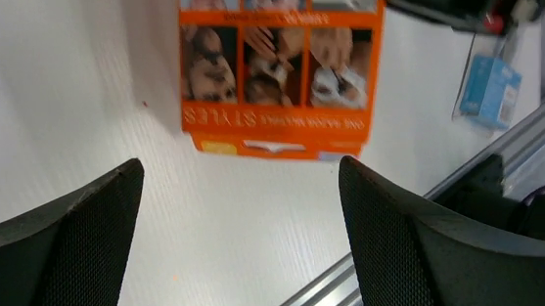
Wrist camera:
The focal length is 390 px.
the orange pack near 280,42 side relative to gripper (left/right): Right
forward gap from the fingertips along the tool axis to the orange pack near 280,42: 0.067 metres
